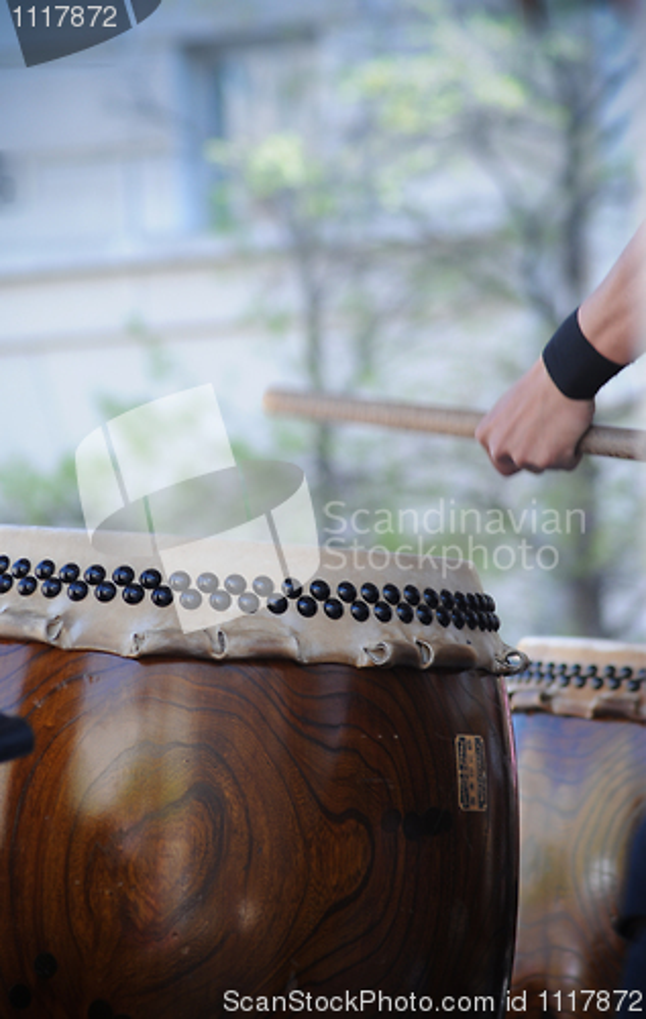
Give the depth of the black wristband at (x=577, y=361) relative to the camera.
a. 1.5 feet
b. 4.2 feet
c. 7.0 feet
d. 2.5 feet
b
